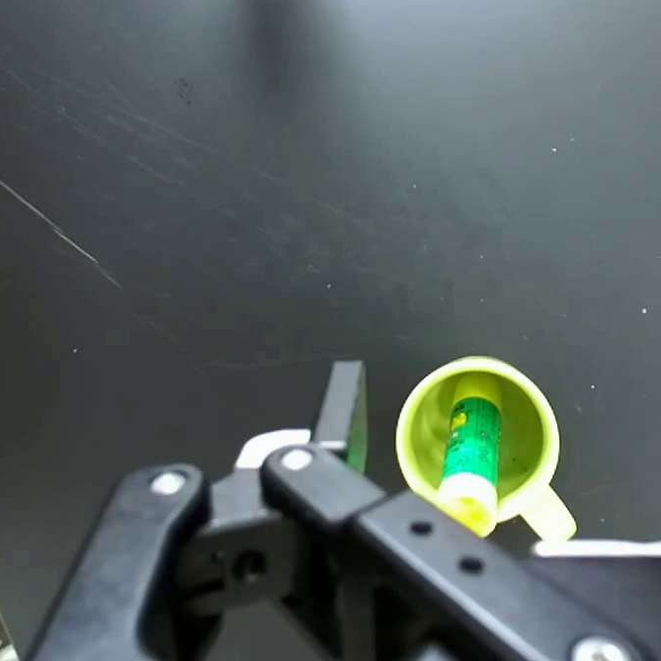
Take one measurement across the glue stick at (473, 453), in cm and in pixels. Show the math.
Actual span ≈ 2.7 cm
Opposite edges: (445, 452), (496, 455)
Apparent span = √((496 - 445)² + (455 - 452)²) = 51 px
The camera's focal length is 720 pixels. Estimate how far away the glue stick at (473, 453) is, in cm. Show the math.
Distance = focal length × actual span / apparent span = 720 × 2.7 / 51 = 38.1 cm
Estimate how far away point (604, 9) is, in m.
0.480
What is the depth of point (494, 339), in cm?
47.9
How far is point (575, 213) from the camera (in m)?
0.477
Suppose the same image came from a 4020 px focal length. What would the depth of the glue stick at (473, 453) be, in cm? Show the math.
Distance = focal length × actual span / apparent span = 4020 × 2.7 / 51 = 212.8 cm
